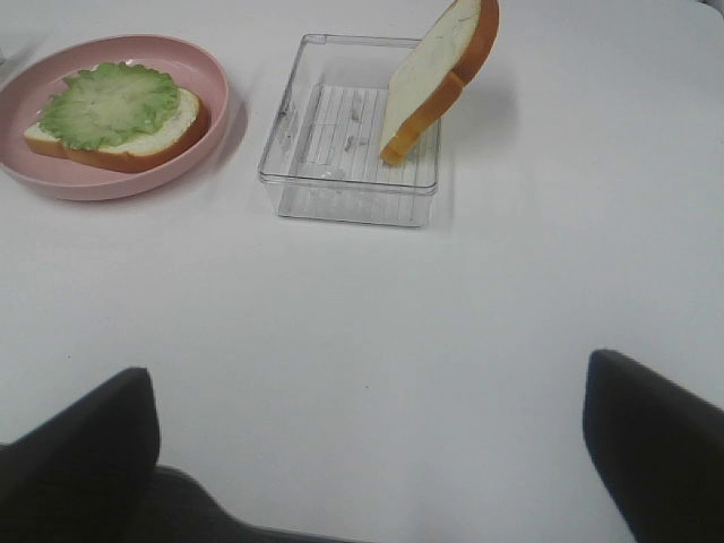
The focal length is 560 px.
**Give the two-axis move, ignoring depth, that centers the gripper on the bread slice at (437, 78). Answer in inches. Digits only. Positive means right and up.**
2.5, 1.6

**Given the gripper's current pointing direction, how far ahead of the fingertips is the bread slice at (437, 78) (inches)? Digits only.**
13.2

